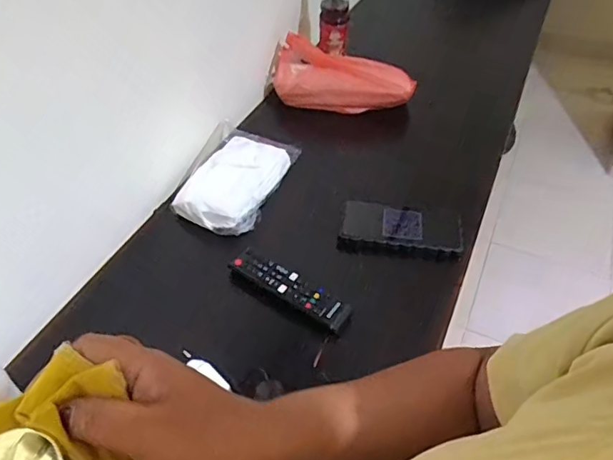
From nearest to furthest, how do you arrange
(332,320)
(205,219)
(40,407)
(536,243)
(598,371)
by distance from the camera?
(598,371) → (40,407) → (332,320) → (205,219) → (536,243)

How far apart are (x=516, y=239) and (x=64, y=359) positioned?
1.77m

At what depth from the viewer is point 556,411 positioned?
21.0cm

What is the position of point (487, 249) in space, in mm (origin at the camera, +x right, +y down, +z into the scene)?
(659, 70, 1818)

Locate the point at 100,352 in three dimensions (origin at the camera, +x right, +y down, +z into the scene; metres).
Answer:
(-0.108, 0.064, 0.262)

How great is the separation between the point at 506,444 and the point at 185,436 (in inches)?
5.98

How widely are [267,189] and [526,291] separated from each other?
1.39 m

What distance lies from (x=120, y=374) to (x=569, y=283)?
183.4cm

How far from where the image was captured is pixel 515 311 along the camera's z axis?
1.82 metres

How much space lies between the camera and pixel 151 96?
95.6 cm

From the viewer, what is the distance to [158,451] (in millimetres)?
246

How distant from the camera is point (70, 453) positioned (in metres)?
0.24

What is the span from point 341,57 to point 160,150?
1.356 feet

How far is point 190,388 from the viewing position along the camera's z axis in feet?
0.88

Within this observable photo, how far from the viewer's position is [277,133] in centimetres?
99.8

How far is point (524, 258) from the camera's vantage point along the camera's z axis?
1803mm

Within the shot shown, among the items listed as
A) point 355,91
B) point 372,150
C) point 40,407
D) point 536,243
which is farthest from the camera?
point 536,243

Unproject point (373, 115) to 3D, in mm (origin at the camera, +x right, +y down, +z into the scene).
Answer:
(129, -221, 962)

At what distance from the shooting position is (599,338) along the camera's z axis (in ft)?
0.73

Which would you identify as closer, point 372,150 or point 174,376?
point 174,376

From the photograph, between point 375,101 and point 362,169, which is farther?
point 362,169

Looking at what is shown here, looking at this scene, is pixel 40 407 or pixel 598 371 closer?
pixel 598 371

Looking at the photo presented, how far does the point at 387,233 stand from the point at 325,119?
1.175 feet
